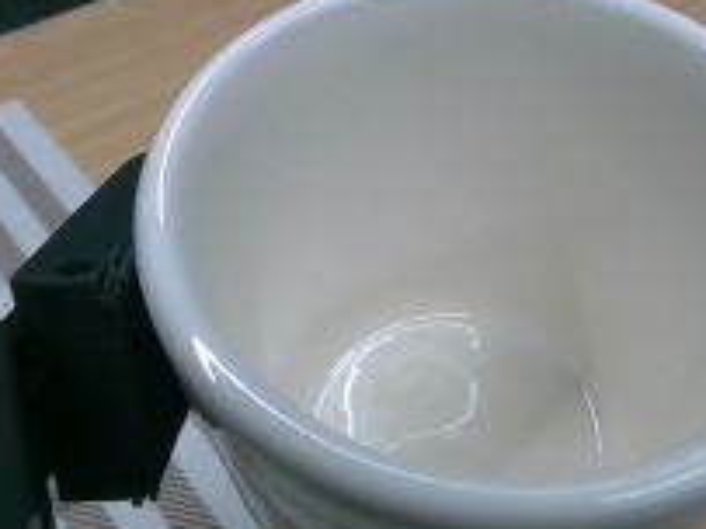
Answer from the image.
| pixel (50, 332)/pixel (467, 196) farther from lens | pixel (467, 196) |
| pixel (172, 516)/pixel (123, 106) farther from lens | pixel (123, 106) |
| pixel (67, 377)/pixel (78, 1) farther from lens | pixel (78, 1) |
| pixel (92, 457) range from camera | 73 mm |
| direct distance pixel (92, 457)–pixel (50, 332) | 13 mm |
| direct distance pixel (78, 1)–pixel (123, 106) | 1600 mm |
| distance between pixel (467, 196) and pixel (172, 516) | 170 mm |
